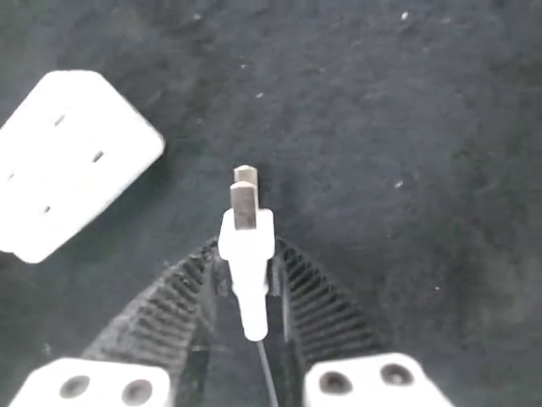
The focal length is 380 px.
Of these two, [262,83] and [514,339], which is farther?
[514,339]

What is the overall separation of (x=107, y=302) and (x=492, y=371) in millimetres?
133

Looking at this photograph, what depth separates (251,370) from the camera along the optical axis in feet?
0.44

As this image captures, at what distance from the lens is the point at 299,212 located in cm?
11.7

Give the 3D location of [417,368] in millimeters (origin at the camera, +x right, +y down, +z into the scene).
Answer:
(30, 33, 75)

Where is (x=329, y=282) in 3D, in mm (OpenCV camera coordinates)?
(17, 23, 102)

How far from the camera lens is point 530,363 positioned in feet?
0.43

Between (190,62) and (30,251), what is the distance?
2.64 inches

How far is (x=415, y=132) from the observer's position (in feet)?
0.36

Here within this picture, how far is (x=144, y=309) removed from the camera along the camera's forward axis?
0.304 ft

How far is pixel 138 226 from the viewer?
0.396 ft

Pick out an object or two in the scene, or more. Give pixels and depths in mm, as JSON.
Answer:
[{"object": "white outlet block", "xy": [72, 165], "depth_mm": 94}, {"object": "white two-prong plug", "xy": [246, 292], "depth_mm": 115}]

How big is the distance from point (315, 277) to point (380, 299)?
34 mm

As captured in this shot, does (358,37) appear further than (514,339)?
No

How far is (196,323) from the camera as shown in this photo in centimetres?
8.9

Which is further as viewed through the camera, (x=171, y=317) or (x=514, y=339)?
(x=514, y=339)

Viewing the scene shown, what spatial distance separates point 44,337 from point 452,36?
0.16 meters

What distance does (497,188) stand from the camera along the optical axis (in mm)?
113
